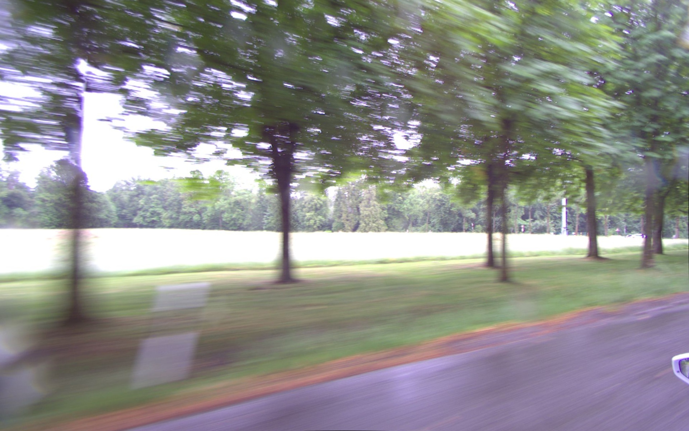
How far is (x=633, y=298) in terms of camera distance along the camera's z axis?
25.8 ft

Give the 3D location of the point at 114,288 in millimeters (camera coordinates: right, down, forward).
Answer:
(-6766, 1965, 10273)

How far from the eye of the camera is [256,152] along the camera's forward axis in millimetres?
14781

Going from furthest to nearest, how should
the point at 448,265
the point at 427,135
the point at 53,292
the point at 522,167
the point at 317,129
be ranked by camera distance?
1. the point at 522,167
2. the point at 448,265
3. the point at 53,292
4. the point at 427,135
5. the point at 317,129

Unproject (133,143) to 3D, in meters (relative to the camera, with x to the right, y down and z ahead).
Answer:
(-6.89, -2.32, 11.40)

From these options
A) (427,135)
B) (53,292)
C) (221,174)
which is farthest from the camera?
(221,174)

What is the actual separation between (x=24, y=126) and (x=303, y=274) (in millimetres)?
9546

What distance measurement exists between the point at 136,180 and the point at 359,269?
906 cm

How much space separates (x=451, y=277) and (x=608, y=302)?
4.90 metres

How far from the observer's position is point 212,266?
52.7 feet

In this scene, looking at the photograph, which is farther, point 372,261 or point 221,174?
point 372,261

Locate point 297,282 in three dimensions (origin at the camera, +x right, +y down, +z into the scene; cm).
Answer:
(-154, 191, 1096)

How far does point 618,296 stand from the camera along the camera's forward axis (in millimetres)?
7729

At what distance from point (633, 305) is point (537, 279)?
3.34m

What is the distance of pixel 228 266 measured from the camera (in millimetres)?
16588

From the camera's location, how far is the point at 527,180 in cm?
2130

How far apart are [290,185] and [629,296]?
969cm

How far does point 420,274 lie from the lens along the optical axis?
13.1 m

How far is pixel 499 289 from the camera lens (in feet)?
30.0

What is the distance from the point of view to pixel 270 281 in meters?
11.4

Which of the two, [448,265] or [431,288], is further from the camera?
[448,265]

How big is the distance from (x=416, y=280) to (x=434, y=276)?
1341 mm

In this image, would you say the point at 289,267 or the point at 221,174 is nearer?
the point at 289,267
